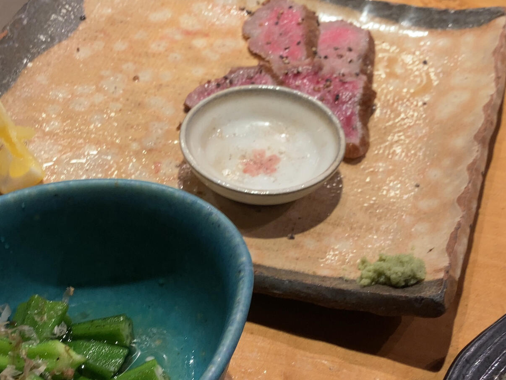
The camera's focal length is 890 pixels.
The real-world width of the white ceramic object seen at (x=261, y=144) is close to 71 mm.
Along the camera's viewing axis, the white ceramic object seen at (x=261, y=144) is 387 mm out.
